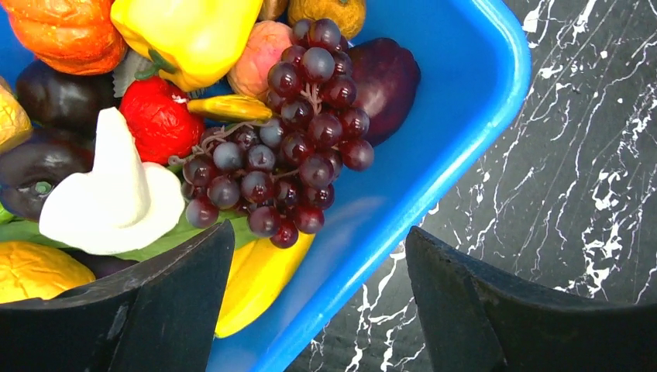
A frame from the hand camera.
I want to know how far pixel x=183, y=125 is from the camera. (in meters) Digits only.
Answer: 0.214
I want to know how far pixel x=445, y=265 is from the camera. (in meters) Digits only.
Answer: 0.101
I want to know how far pixel x=576, y=302 is from the camera. (in meters) Digits only.
Answer: 0.068
I want to know how far pixel x=283, y=347 is from the camera. (in meters) Digits only.
Answer: 0.209
I want to know how far pixel x=569, y=114 is from the camera. (in meters) Digits only.
Answer: 0.318
I want to know how far pixel x=386, y=49 is from the camera. (in meters) Digits only.
Answer: 0.234
